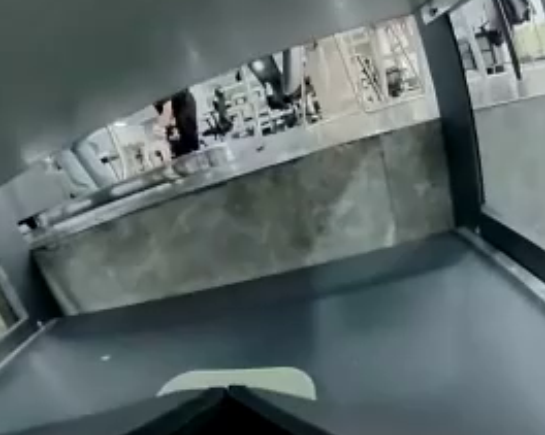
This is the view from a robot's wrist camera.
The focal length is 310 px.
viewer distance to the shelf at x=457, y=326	21.3 cm
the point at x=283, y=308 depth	31.5 cm
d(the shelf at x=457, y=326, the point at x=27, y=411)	40.3 cm
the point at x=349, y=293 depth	30.4 cm
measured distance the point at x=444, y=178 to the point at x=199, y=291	35.1 cm
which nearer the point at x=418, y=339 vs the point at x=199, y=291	The point at x=418, y=339
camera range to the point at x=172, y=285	42.3 cm
